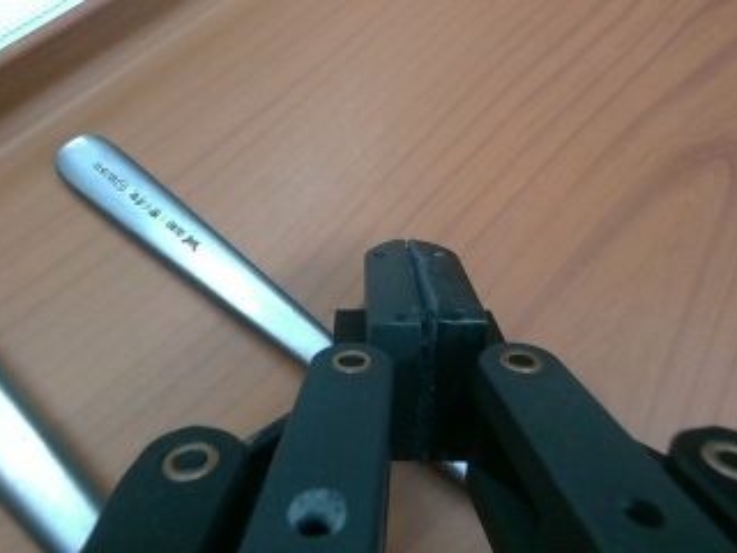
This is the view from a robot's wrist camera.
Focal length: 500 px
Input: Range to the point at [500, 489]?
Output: The point at [500, 489] sits 2.7 inches from the camera.
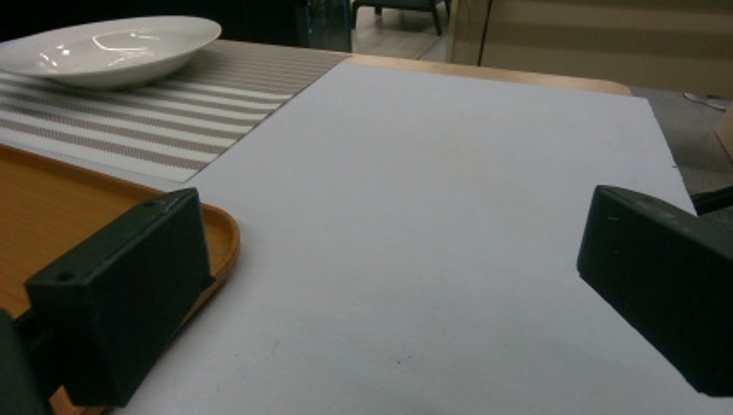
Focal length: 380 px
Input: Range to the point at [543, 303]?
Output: The point at [543, 303] sits 6.6 inches from the camera.
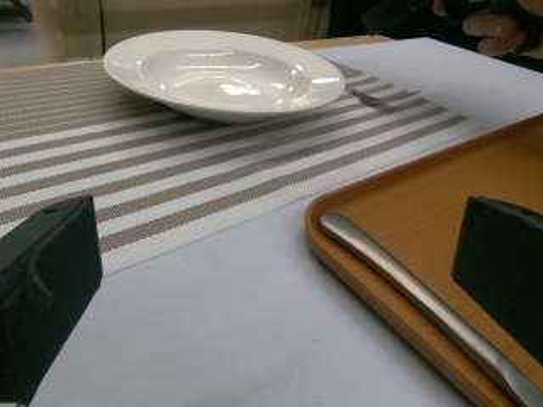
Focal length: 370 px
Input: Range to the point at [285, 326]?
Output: The point at [285, 326] sits 6.5 inches from the camera.
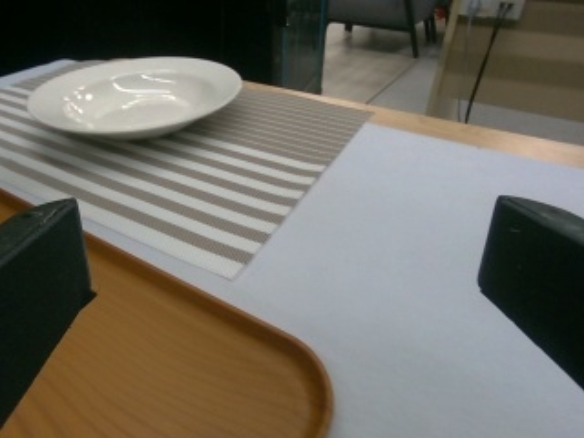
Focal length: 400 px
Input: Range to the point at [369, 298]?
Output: The point at [369, 298] sits 9.1 inches from the camera.
